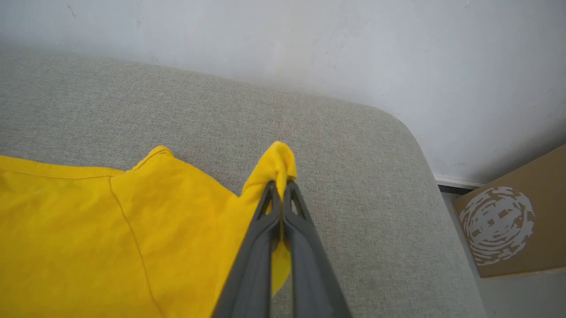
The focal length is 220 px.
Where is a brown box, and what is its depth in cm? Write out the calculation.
Pixel: (511, 211)
Edge pixels: (509, 172), (517, 273)
Size in the image = sqrt((517 - 509)**2 + (273 - 172)**2) = 101 px
Physical size ~ 25.4 cm
Depth = focal length * physical size / size in the image = 220 * 25.4 / 101 = 55.3 cm
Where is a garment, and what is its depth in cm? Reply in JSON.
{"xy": [120, 239], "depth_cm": 14.7}
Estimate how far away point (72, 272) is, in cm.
13.0
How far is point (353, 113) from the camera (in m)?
0.330
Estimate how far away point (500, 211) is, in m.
0.563
